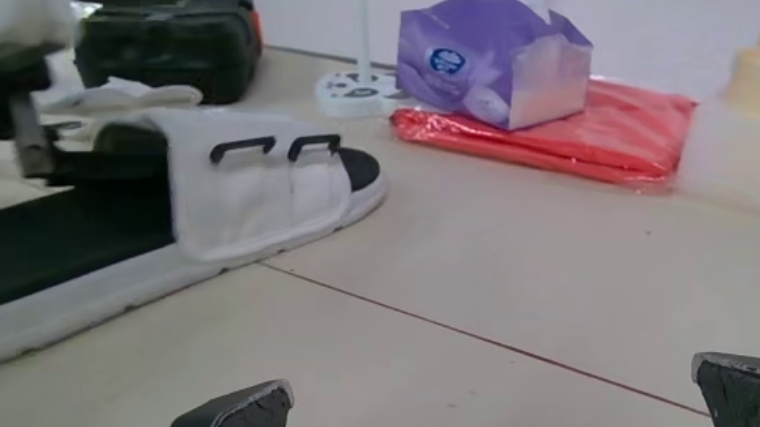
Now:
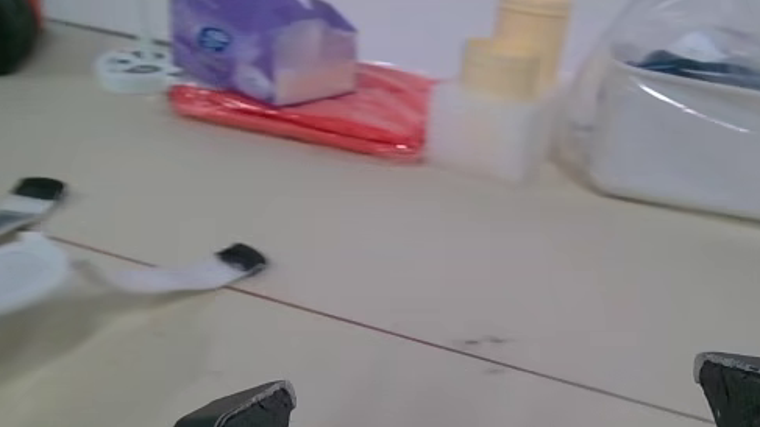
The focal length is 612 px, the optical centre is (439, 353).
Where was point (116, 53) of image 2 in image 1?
[333, 77]
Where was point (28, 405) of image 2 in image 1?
out of view
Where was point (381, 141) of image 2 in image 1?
[627, 168]
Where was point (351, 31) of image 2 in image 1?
[588, 46]
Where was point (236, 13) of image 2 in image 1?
[472, 32]
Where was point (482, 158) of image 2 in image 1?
[749, 187]
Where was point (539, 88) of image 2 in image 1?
out of view
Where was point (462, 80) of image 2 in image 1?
[728, 97]
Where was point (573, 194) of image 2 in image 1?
out of view
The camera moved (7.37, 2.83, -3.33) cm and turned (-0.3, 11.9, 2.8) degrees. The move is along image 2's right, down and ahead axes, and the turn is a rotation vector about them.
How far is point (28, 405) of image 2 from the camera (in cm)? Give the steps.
Same point in image 1: out of view, so can't triangulate
Depth ≈ 21.1 cm
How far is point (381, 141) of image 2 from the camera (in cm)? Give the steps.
Same point in image 1: (627, 168)
Lens distortion: small
Corrected for the turn = (627, 168) rotated by (0.3, -11.9, -2.8) degrees = (486, 166)
Parallax in x = 486 − 381 = 105 px
Pixels from centre = 486 − 439 = 47 px
Depth = (focal length × move right − pixels from centre × move ahead) / parallax = (612 × 7.37 − 47 × (-3.33)) / 105 = (4510.44 − (-156.51)) / 105 = 4666.95 / 105 = 44.4 cm
